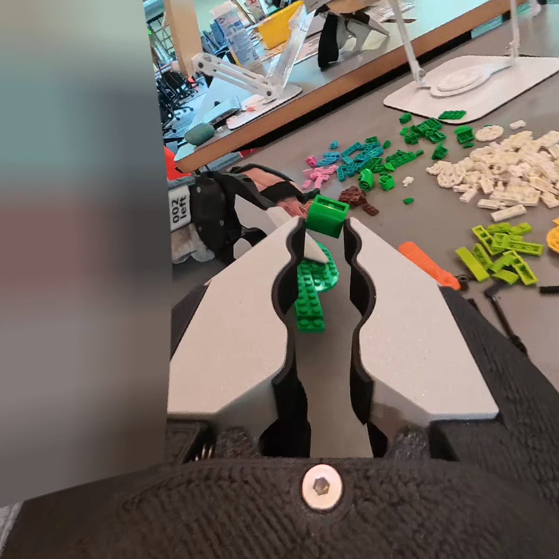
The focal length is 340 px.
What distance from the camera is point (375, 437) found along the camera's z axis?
20.1 cm

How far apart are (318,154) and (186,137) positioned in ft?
1.038

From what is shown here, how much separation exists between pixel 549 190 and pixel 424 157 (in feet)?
0.511

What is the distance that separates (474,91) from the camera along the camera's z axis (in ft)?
1.370

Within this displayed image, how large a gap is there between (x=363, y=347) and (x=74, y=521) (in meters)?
0.055

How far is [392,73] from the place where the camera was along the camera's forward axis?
0.622m

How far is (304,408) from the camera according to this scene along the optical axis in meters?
0.239

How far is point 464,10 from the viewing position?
1.846 ft

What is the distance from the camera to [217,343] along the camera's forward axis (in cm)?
8.2

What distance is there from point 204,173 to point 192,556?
0.315m

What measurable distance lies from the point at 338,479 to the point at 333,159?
472mm

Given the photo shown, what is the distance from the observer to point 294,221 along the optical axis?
12.5 cm

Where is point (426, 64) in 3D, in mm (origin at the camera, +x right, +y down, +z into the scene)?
(280, -410, 582)

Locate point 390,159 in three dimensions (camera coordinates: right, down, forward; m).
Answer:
(0.141, -0.152, 0.401)

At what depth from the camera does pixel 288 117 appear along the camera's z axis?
0.642 m

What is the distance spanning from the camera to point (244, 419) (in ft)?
0.233

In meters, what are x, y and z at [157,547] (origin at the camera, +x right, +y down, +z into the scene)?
(-0.015, 0.034, 0.050)
